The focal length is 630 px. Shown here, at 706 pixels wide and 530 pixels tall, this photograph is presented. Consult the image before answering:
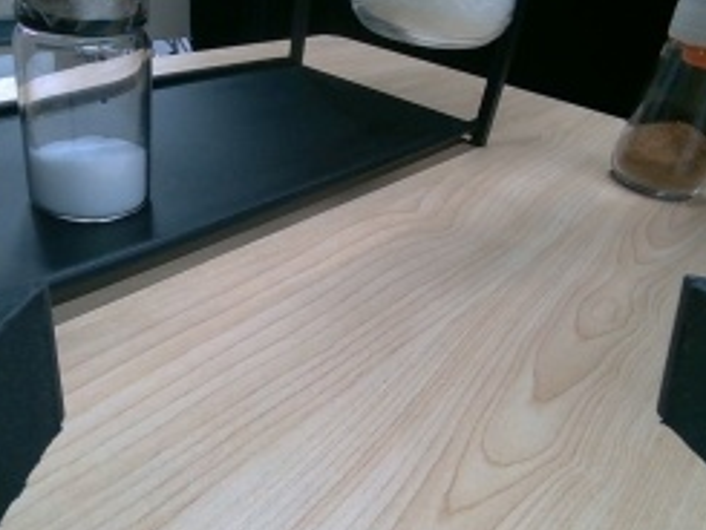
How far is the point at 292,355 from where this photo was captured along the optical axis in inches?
9.56

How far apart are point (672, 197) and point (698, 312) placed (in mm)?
412

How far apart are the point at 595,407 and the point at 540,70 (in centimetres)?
82.0

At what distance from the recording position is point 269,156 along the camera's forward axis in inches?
15.41

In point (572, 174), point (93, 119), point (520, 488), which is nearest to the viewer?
point (520, 488)

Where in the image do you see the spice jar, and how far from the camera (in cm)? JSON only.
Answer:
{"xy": [698, 84], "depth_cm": 41.5}

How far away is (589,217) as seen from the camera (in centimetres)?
41.7

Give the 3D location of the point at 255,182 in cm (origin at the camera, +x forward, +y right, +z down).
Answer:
(35.3, -5.6, -4.7)

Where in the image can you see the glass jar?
(82,90)

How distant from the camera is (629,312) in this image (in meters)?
0.316

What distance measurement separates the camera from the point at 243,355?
0.779 ft

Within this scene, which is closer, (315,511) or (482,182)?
(315,511)

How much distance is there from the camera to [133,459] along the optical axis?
0.185 metres

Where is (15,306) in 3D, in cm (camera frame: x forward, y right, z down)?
(7.8, -4.4, 0.5)

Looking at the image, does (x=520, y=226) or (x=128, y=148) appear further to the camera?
(x=520, y=226)

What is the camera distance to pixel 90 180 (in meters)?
0.271

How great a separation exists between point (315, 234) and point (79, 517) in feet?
0.649

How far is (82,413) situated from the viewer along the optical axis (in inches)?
7.74

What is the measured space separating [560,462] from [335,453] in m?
0.077
